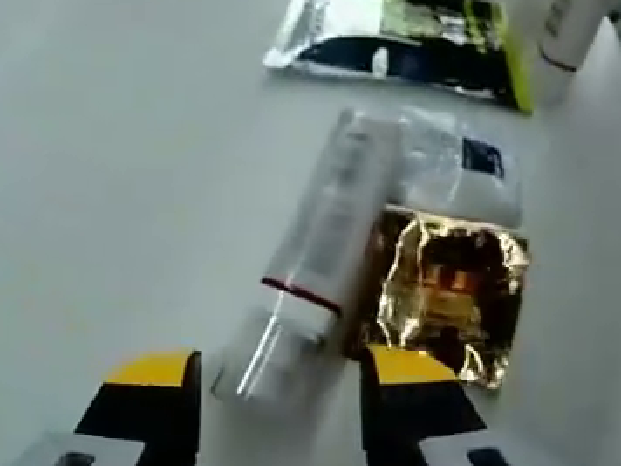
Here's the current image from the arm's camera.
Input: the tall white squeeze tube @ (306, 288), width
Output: 2.8 cm, roughly.
